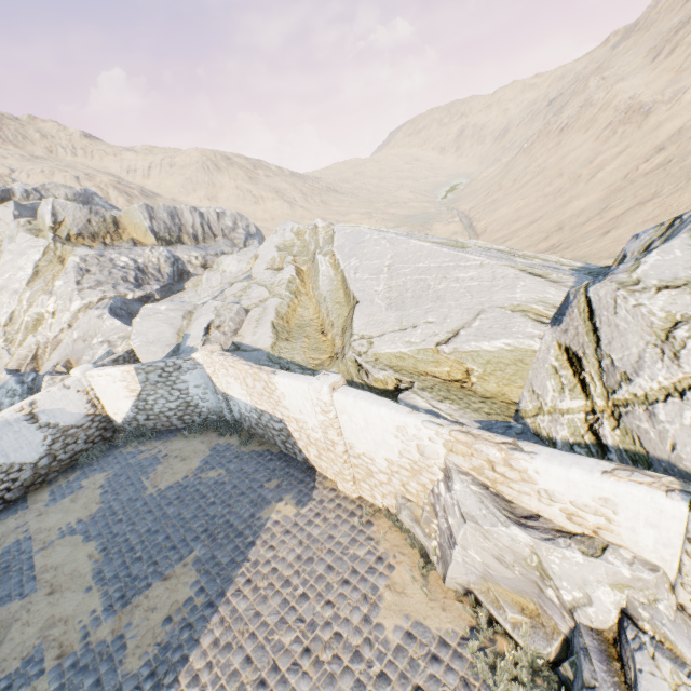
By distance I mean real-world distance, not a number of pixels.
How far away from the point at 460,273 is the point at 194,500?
10268 millimetres

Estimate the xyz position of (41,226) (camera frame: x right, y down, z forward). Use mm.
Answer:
(-25648, -10068, 29156)

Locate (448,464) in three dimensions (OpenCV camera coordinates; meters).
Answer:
(1.74, 2.02, 5.84)

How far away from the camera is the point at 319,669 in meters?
5.63

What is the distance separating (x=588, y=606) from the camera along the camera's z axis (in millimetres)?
4461

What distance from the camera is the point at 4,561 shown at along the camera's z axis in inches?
373

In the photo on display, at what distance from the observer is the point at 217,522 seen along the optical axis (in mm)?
9047

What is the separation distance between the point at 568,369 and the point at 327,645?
6386 mm

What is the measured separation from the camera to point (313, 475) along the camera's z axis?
9.83 metres

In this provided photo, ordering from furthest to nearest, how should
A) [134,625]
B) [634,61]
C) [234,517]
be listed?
[634,61], [234,517], [134,625]

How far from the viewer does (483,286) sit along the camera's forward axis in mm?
9531

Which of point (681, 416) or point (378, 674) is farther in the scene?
point (378, 674)

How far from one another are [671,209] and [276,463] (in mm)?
34605

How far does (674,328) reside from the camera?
482 centimetres

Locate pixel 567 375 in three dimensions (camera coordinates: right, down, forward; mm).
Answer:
(3986, 533, 6207)

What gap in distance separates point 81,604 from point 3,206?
41904 millimetres

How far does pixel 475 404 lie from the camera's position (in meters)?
7.70

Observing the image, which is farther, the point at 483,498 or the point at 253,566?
the point at 253,566

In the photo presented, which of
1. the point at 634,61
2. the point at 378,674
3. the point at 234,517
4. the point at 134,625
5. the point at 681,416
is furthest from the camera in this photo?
the point at 634,61

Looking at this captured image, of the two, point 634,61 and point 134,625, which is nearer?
point 134,625

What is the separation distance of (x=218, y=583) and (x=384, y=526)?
3785 millimetres

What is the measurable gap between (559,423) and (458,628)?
3.86 metres

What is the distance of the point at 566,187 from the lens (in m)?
45.2
